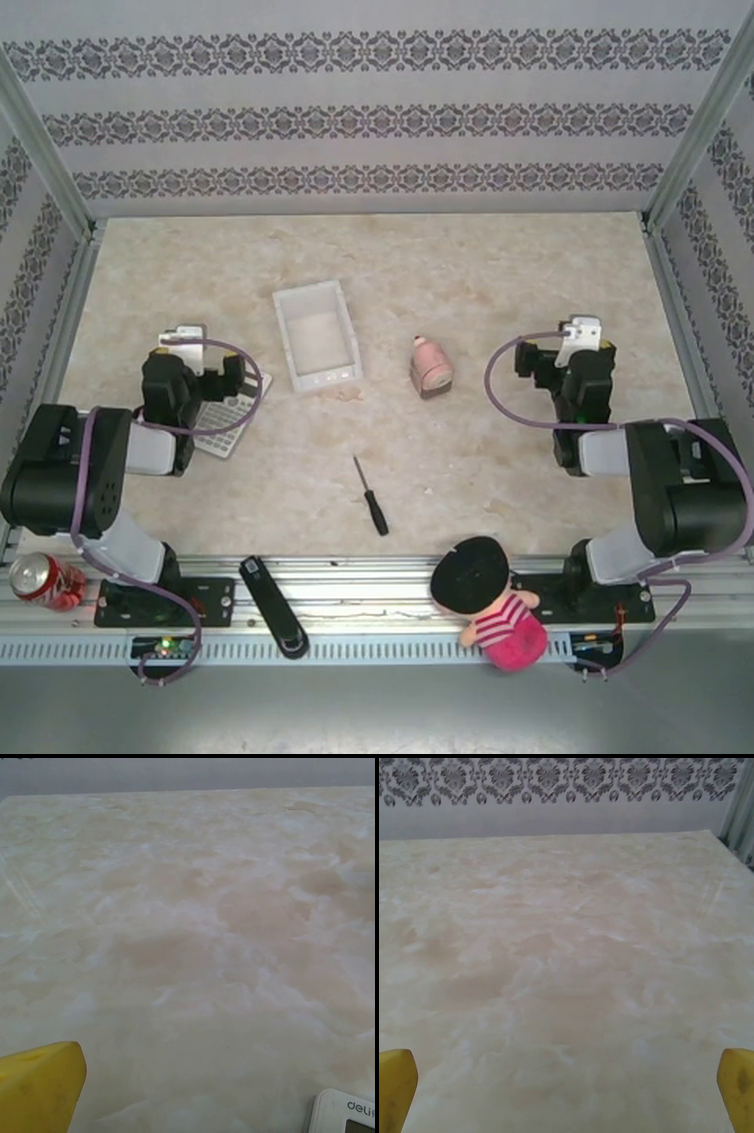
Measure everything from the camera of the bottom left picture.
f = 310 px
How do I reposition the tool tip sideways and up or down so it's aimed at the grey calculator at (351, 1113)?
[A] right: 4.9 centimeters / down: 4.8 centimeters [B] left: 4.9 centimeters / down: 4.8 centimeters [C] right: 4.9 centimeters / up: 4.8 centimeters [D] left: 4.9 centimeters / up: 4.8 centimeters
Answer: [A]
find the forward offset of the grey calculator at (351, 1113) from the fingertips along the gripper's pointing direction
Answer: 1.6 centimeters
